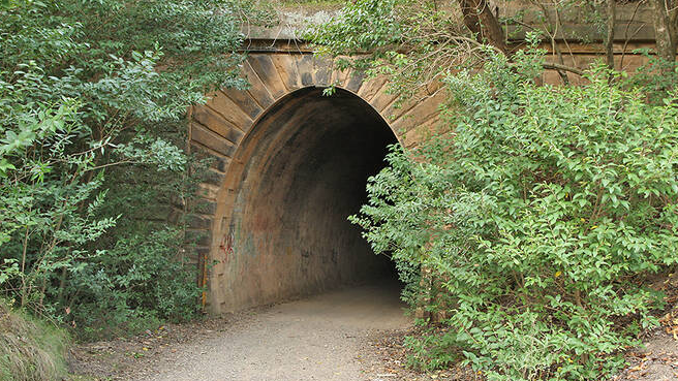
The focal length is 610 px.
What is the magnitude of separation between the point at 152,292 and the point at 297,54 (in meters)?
4.19

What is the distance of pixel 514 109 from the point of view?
18.2 feet

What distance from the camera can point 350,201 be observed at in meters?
15.1

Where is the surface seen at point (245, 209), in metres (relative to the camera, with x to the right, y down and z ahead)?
(-1.60, 0.32, 10.55)

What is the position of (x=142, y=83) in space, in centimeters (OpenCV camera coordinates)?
(-194, -106, 612)

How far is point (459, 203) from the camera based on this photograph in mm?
5113

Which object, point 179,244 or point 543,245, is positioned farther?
point 179,244

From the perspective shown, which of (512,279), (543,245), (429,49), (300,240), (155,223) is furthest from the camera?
(300,240)

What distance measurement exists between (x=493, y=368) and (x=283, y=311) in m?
6.11

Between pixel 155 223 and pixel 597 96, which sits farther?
pixel 155 223

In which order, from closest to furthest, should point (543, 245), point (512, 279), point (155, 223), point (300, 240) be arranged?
point (543, 245)
point (512, 279)
point (155, 223)
point (300, 240)

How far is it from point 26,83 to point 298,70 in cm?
505

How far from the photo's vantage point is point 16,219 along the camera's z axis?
496 centimetres

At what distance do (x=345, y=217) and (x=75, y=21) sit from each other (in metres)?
9.45

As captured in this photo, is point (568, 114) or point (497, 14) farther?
point (497, 14)

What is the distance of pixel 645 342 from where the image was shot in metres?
5.19

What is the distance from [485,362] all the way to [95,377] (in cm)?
371

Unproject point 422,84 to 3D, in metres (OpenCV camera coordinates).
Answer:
(1.00, -1.27, 7.36)

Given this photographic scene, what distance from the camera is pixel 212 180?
9642mm

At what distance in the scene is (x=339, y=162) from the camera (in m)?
13.6

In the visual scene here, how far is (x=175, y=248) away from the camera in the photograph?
9.01 metres

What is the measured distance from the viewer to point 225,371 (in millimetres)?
6613

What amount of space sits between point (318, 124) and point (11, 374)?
24.1 ft
